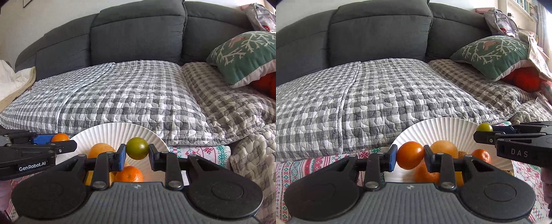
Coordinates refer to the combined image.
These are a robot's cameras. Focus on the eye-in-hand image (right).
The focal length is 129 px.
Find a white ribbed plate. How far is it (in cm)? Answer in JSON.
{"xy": [441, 128], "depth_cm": 24.1}
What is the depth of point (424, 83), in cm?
34.6
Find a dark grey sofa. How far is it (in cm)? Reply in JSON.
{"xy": [379, 32], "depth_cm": 53.5}
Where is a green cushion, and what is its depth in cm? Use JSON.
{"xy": [493, 55], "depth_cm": 34.3}
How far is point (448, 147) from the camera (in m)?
0.184
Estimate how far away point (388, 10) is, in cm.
50.4
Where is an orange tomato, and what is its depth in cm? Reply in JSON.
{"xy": [410, 155], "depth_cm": 12.9}
